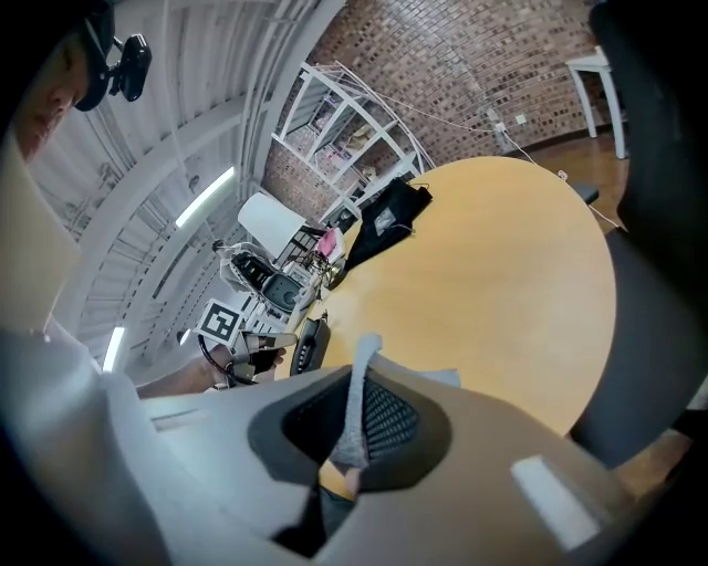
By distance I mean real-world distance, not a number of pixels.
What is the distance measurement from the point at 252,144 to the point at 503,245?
3619 millimetres

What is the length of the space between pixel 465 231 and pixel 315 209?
146.97 inches

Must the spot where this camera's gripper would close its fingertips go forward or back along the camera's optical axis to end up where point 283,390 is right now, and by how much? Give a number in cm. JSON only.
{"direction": "back", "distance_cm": 3.9}

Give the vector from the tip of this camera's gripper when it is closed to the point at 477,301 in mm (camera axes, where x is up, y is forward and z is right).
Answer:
(28, 88, 170)

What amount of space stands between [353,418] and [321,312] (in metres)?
0.462

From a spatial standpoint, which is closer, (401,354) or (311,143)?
(401,354)

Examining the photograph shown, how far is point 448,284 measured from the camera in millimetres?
245

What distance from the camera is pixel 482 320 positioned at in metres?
0.175

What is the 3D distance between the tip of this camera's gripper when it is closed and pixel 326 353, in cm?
30.4

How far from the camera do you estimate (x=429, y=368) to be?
192 mm

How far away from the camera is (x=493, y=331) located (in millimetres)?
158

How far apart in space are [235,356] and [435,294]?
35.3 centimetres

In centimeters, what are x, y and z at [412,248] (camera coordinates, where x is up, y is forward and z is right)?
(8.0, 37.3, 13.1)

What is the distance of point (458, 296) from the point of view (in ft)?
0.723

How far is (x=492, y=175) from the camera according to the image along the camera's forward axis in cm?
28.5

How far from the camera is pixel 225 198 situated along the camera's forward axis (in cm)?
289.8

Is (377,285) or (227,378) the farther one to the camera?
(377,285)

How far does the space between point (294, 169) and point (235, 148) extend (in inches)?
48.44

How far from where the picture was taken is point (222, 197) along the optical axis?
2782 mm

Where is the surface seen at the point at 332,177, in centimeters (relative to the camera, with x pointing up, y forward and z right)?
(180.2, 256.8, -40.5)

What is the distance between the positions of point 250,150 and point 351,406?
12.076 feet

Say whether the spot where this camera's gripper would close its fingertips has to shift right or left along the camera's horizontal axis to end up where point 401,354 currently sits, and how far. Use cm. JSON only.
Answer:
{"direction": "right", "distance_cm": 7.6}

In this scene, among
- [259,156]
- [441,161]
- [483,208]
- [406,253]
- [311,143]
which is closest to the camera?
[483,208]

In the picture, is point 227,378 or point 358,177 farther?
point 358,177

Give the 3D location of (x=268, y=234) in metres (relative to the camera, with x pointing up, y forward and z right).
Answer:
(0.139, 0.445, -0.257)

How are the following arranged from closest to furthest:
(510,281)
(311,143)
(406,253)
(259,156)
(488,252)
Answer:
(510,281), (488,252), (406,253), (311,143), (259,156)

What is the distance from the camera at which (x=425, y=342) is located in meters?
0.220
